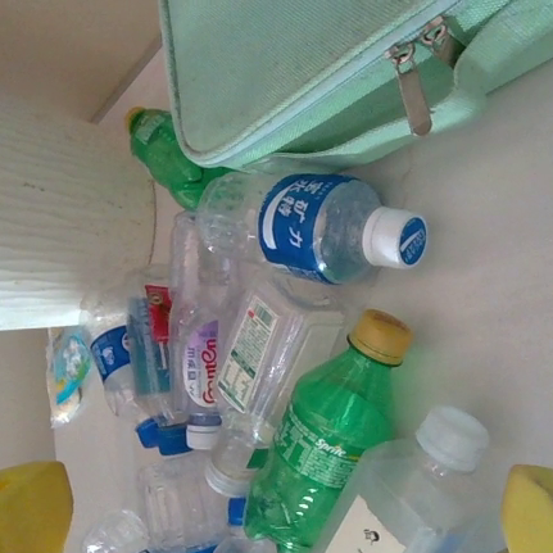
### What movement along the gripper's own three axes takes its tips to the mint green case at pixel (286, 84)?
0.0 cm left, 6.0 cm up and 20.1 cm forward

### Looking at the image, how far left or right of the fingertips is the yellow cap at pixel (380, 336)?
4.9 cm right

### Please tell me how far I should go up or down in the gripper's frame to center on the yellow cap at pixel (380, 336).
5.8 cm down

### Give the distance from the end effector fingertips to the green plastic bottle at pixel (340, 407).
approx. 17.6 cm

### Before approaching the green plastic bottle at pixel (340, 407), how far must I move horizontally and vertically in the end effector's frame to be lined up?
2.9 cm right and 9.4 cm down

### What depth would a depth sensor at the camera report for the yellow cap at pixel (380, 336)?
approx. 26.0 cm

